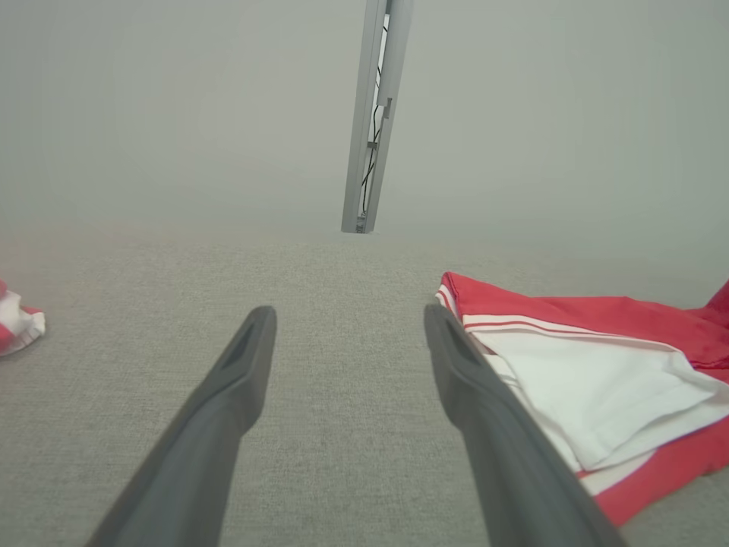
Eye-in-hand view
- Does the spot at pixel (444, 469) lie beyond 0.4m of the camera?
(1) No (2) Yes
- (1) No
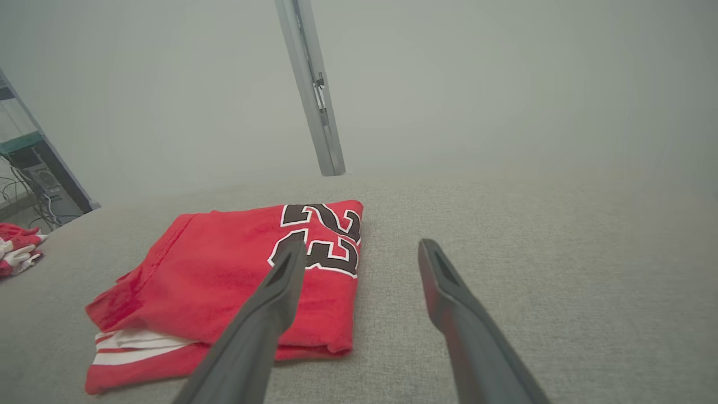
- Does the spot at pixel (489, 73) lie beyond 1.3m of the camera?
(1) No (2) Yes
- (1) No
